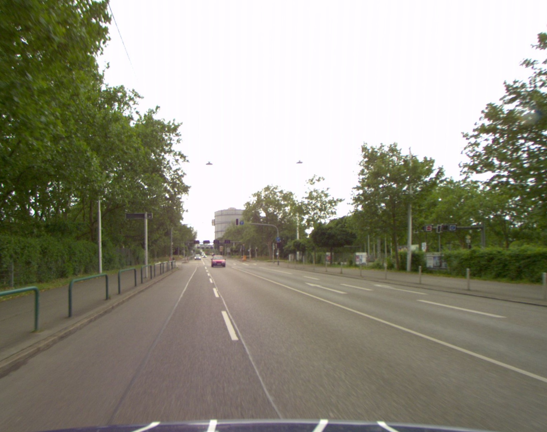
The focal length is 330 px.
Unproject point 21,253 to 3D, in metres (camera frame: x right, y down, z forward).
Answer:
(-10.61, 1.49, 11.94)

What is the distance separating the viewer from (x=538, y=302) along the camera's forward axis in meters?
12.6

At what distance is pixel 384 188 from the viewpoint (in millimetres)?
25428

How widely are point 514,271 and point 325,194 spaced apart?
25.9m

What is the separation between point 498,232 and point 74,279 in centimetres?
4874

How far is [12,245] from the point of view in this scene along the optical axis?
36.8 feet

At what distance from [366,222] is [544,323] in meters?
20.6

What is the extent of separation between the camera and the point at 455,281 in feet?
64.4

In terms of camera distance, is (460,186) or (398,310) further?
(460,186)

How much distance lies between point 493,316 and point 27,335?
11.5m

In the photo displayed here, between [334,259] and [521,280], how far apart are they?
20856 mm

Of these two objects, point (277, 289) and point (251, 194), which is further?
point (251, 194)

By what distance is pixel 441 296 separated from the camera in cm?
1467

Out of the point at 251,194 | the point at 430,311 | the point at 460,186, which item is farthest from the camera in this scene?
the point at 251,194

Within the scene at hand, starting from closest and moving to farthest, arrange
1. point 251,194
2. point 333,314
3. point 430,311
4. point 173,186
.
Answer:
point 333,314 → point 430,311 → point 173,186 → point 251,194

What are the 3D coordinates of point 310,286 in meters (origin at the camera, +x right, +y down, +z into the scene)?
(1.69, 3.59, 16.75)

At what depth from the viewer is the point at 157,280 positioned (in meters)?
18.1

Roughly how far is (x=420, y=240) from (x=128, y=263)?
57824 mm

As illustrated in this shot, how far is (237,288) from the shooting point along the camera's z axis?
50.7 feet

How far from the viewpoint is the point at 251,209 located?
7135 cm

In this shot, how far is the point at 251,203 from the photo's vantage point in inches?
2888

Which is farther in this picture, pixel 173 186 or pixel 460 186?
pixel 460 186

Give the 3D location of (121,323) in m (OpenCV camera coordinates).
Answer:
(-3.81, 2.65, 7.36)
